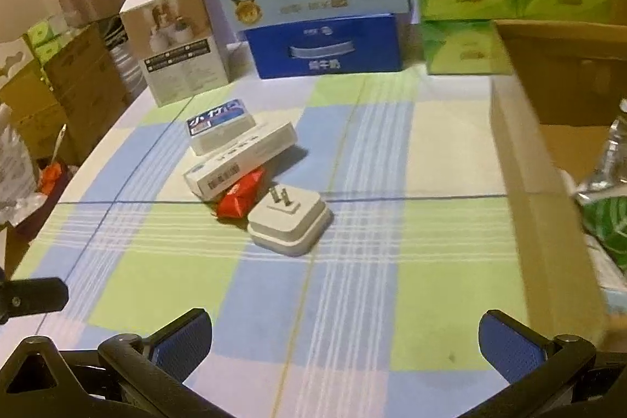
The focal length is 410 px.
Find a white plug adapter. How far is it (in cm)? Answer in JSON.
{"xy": [287, 222], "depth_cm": 35.4}
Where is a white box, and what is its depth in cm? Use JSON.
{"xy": [165, 19], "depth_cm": 52.3}
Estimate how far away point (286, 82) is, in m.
0.59
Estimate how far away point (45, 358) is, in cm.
6.4
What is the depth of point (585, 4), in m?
0.40
